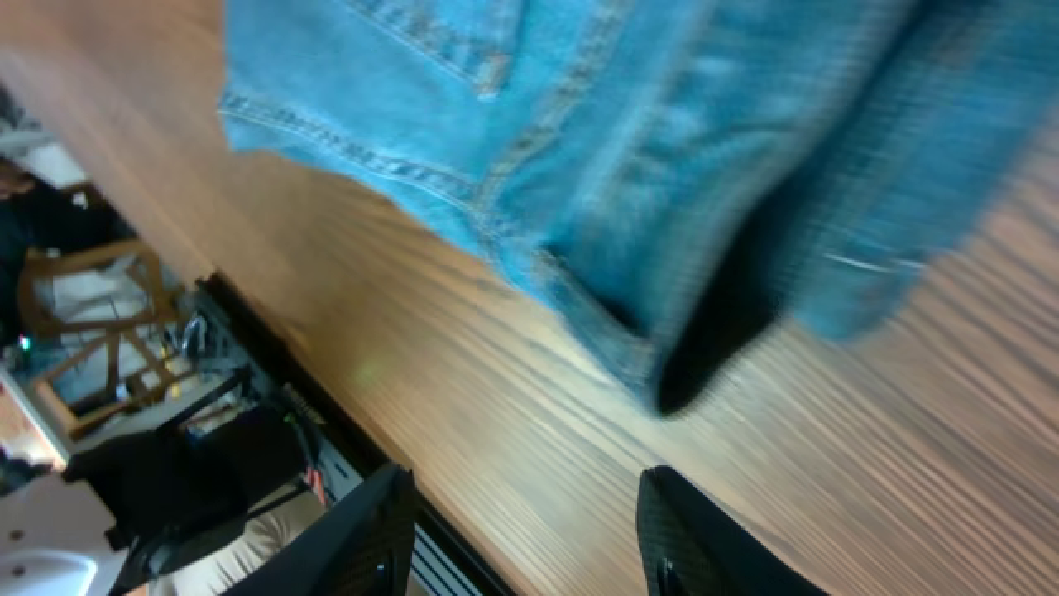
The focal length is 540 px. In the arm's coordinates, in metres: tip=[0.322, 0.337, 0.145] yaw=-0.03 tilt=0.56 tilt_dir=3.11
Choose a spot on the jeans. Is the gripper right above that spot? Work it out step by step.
Jeans: at (604, 138)
Going straight down, the gripper lands at: (728, 252)
Offset right in the image ≈ -0.053 m
Offset up in the image ≈ 0.039 m
Image right, in the arm's axes = (cos(yaw), sin(yaw)) = (cos(-0.03), sin(-0.03)) = (1.000, -0.030)
Image up, in the arm's axes = (-sin(yaw), cos(yaw)) = (0.030, 1.000)
Move = offset right × image right + offset up × image up = -0.053 × (1.000, -0.030) + 0.039 × (0.030, 1.000) = (-0.052, 0.041) m
Target = tip + move = (0.322, 0.337) + (-0.052, 0.041) = (0.270, 0.378) m
Length of the move = √((-0.052)² + 0.041²) = 0.066 m
Lined up (within 0.02 m)? 0.066 ≥ 0.02, so no
